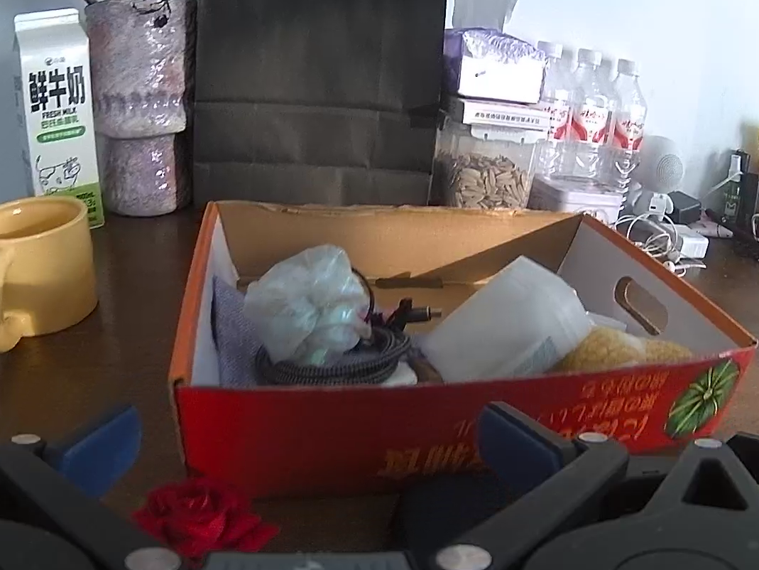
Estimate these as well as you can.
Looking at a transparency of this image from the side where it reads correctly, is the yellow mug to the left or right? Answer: left
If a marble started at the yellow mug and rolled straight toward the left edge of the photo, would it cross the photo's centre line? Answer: no
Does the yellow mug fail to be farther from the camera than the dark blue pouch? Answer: no
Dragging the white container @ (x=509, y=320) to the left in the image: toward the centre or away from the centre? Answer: toward the centre
